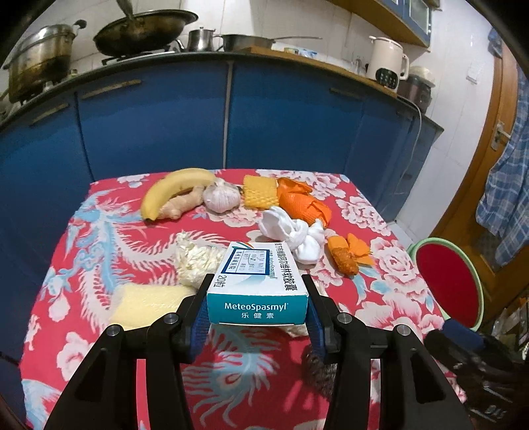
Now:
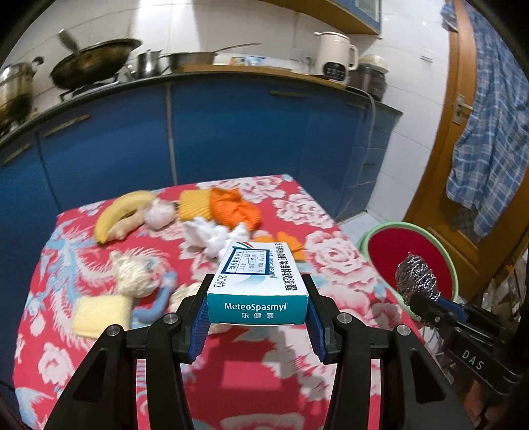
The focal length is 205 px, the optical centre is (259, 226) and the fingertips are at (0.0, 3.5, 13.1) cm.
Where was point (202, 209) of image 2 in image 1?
[270, 199]
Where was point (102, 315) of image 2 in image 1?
[157, 309]
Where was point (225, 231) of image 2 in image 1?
[307, 226]
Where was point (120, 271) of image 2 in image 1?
[190, 257]
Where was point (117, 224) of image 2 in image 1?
[171, 202]
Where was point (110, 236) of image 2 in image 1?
[161, 214]
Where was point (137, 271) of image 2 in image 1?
[216, 257]
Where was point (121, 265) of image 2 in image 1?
[192, 249]
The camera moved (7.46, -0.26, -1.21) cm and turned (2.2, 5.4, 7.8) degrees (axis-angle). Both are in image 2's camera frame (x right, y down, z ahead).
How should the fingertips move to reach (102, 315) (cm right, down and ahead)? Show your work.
Same point in image 1: (157, 309)
Lens distortion: too large to triangulate
Depth by eye ~ 15.7 cm
Right of the camera ~ -17.1 cm
Down from the camera ~ 9.7 cm
Offset = (right, down, depth) - fingertips = (-17.1, 9.7, 15.7) - (0.0, 3.5, 13.1) = (-17.1, 6.2, 2.6) cm
Is that point where the fingertips would close? no
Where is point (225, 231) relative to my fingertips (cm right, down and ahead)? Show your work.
Same point in image 1: (307, 226)
Lens distortion: small
With the camera's turn undone = (307, 226) rotated by (-2.2, -5.4, -7.8) degrees = (287, 229)
Parallax in x = 287 - 225 = 62 px
Pixels from centre = 287 - 259 = 28 px
Depth = (focal length * move right - pixels from centre * move ahead) / parallax = (205 * 7.46 - 28 * (-1.21)) / 62 = (1529.3 - (-33.88)) / 62 = 1563.18 / 62 = 25.2 cm
Right of the camera = (x - centre x) * depth / focal length = (225 - 259) * 25.2 / 205 = -4.2 cm
Down from the camera = (y - centre y) * depth / focal length = (231 - 226) * 25.2 / 205 = 0.6 cm
Offset = (right, down, depth) - fingertips = (-4.2, 0.6, 25.2) - (0.0, 3.5, 13.1) = (-4.2, -2.9, 12.1) cm
Is that point where the fingertips would close? no
